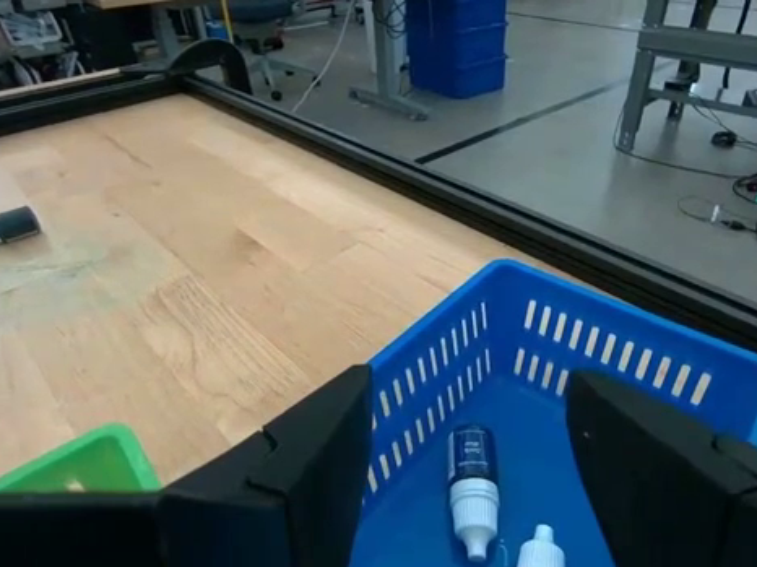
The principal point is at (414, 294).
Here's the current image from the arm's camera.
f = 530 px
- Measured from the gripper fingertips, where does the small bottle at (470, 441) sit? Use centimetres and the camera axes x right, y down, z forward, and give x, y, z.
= (0.9, 3.6, 8.9)
